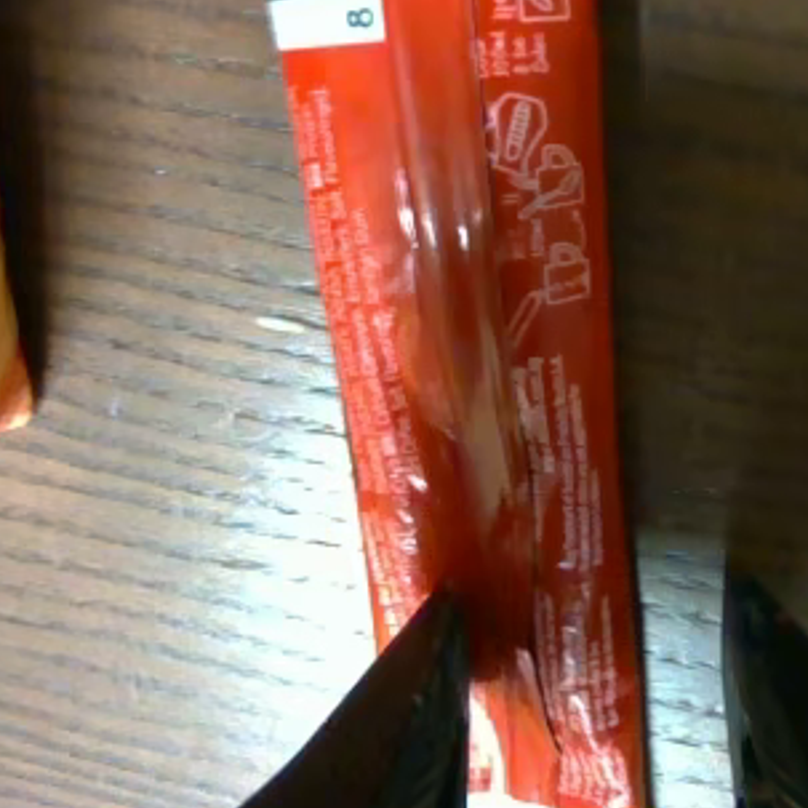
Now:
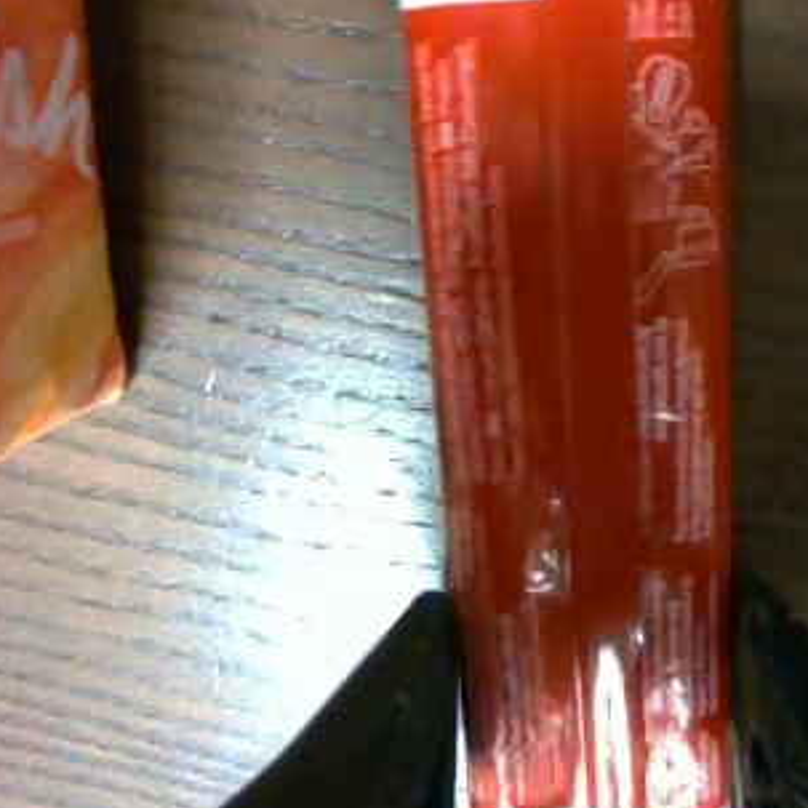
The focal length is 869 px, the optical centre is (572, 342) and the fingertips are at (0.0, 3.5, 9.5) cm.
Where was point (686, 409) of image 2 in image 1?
[569, 446]
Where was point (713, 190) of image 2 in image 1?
[582, 224]
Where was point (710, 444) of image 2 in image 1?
[596, 477]
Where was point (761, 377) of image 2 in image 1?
[650, 401]
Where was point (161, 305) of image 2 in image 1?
[64, 331]
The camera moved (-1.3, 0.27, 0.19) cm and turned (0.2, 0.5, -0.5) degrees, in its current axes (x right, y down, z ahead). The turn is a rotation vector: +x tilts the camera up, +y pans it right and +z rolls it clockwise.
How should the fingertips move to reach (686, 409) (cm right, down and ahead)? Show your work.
Match in image 1: (569, 446)
Lens distortion: small
Without the rotation = (569, 446) rotated by (-0.2, -0.5, 0.5) degrees = (560, 449)
Parallax in x = 560 − 686 = -126 px
Pixels from centre = 560 − 572 = -12 px
Depth = (focal length × move right − pixels from centre × move ahead) / parallax = (869 × (-1.3) − (-12) × 0.19) / (-126) = (-1129.7 − (-2.28)) / (-126) = -1127.42 / (-126) = 8.9 cm
Right of the camera = (x − centre x) × depth / focal length = (686 − 572) × 8.9 / 869 = 1.2 cm
Down from the camera = (y − centre y) × depth / focal length = (409 − 342) × 8.9 / 869 = 0.7 cm
Offset = (right, down, depth) − fingertips = (1.2, 0.7, 8.9) − (0.0, 3.5, 9.5) = (1.2, -2.8, -0.6) cm
If I closed now, would that point be between the fingertips? no
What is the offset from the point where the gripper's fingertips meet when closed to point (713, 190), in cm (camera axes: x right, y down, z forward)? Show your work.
Match in image 1: (582, 224)
Lens distortion: small
Without the rotation = (582, 224) rotated by (-0.2, -0.5, 0.5) degrees = (575, 227)
Parallax in x = 575 − 713 = -138 px
Pixels from centre = 575 − 572 = 3 px
Depth = (focal length × move right − pixels from centre × move ahead) / parallax = (869 × (-1.3) − 3 × 0.19) / (-138) = (-1129.7 − 0.57) / (-138) = -1130.27 / (-138) = 8.2 cm
Right of the camera = (x − centre x) × depth / focal length = (713 − 572) × 8.2 / 869 = 1.3 cm
Down from the camera = (y − centre y) × depth / focal length = (190 − 342) × 8.2 / 869 = -1.4 cm
Offset = (right, down, depth) − fingertips = (1.3, -1.4, 8.2) − (0.0, 3.5, 9.5) = (1.3, -4.9, -1.3) cm
If I closed now, would that point be between the fingertips? no
